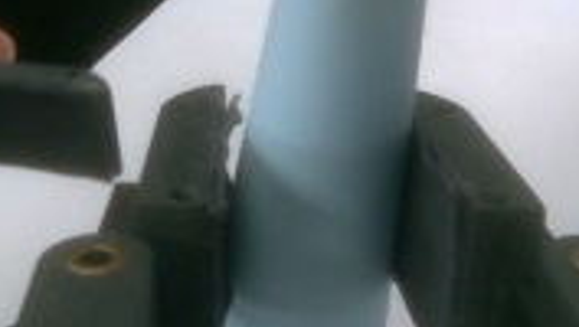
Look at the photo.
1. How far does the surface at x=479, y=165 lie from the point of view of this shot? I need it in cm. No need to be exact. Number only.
8
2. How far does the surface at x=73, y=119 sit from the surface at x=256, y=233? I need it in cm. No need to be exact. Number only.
9
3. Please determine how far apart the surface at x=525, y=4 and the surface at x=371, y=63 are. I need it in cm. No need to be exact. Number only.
23
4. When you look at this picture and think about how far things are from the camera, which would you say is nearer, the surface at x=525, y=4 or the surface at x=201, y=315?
surface at x=201, y=315
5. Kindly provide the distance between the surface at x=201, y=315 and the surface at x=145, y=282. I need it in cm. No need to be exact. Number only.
1
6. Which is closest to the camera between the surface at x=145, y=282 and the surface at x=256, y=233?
surface at x=145, y=282
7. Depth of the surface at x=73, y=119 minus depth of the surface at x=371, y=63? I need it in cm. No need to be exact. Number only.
8
